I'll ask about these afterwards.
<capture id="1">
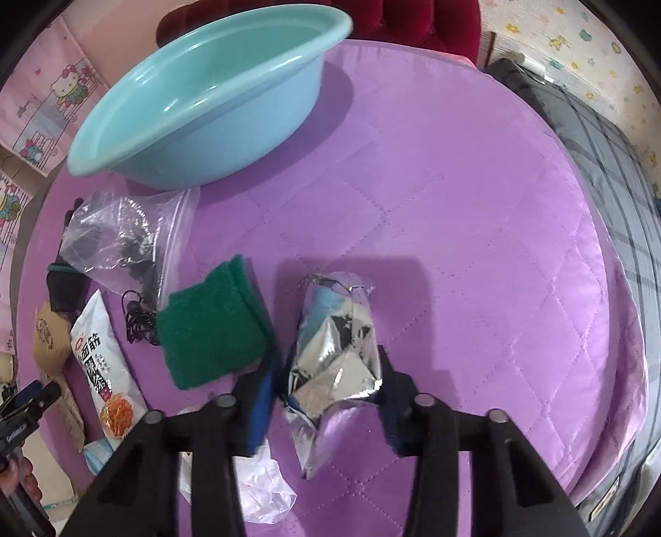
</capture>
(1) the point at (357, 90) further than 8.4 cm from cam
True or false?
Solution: True.
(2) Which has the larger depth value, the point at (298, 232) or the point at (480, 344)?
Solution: point at (298, 232)
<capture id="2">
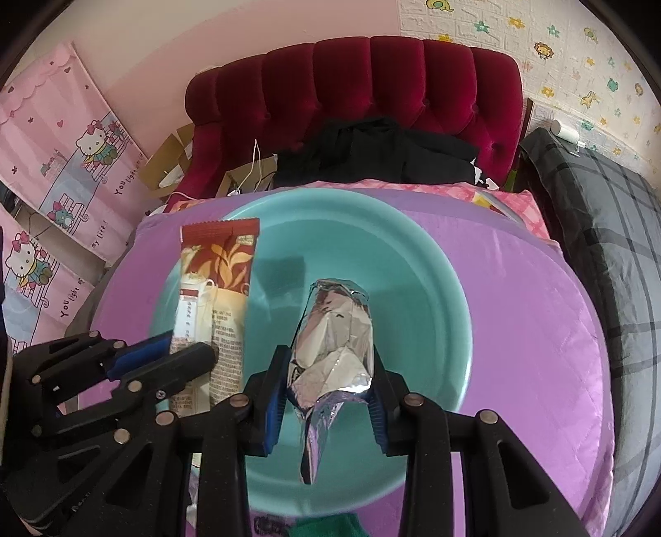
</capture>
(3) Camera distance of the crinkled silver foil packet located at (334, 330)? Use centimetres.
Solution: 10.1
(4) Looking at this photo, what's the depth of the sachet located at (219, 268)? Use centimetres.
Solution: 13.0
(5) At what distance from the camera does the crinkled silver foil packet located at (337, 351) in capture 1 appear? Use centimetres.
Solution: 9.6
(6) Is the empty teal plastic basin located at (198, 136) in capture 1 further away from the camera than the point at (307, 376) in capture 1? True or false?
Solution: True.
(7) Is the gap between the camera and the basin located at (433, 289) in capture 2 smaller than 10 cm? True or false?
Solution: False.
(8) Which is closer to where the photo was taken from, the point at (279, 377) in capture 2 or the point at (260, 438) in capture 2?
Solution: point at (260, 438) in capture 2
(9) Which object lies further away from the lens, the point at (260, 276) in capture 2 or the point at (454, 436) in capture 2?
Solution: point at (260, 276) in capture 2
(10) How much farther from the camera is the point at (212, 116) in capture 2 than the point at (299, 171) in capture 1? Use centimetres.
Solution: 56.8
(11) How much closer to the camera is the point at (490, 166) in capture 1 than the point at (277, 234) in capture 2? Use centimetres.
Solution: 9.8
